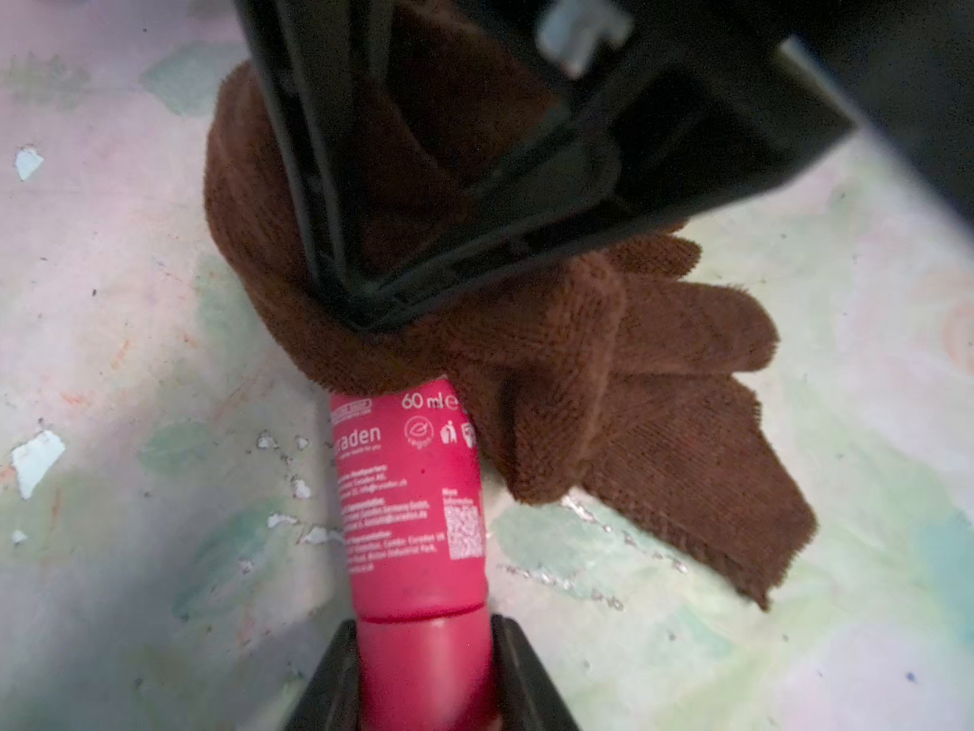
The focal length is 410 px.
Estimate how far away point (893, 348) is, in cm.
11.2
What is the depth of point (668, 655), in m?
0.10
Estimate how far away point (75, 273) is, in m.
0.12
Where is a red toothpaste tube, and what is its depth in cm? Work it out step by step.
Position in the image: (405, 437)
Opposite edges: (347, 565), (484, 551)
Apparent span = √((484 - 347)² + (565 - 551)²) = 138 px
Real span ≈ 2.7 cm
Distance = focal length · real span / apparent span = 410 · 2.7 / 138 = 8.0 cm
